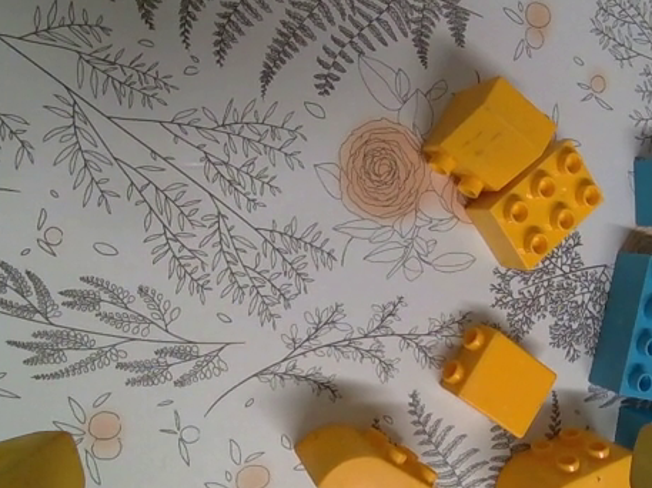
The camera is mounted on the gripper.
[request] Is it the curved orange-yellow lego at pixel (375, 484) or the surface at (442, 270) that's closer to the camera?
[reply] the curved orange-yellow lego at pixel (375, 484)
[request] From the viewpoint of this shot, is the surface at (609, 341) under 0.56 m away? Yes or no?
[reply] yes
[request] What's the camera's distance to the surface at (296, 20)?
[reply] 207 mm
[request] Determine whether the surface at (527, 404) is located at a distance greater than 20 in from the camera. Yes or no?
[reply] no
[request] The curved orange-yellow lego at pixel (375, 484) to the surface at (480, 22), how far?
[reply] 186 mm
